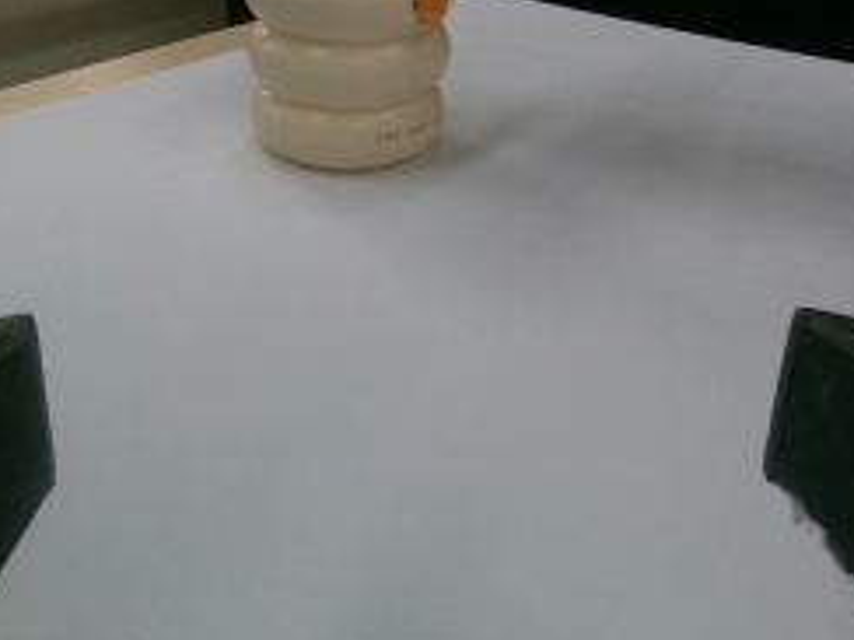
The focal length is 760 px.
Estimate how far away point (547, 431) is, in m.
0.236
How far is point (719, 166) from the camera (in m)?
0.395
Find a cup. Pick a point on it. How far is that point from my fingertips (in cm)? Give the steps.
Where the fingertips would meet: pixel (398, 341), depth ≈ 11.4 cm
Cup: pixel (351, 43), depth ≈ 34.5 cm
Forward = object depth - fingertip depth = 34.5 - 11.4 = 23.1 cm
Right of the fingertips ≈ -0.1 cm
Down from the fingertips ≈ -12.0 cm
Total distance = √(forward² + right² + down²) = √(23.1² + (-0.1)² + (-12.0)²) = 26.0 cm
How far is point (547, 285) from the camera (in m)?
0.303
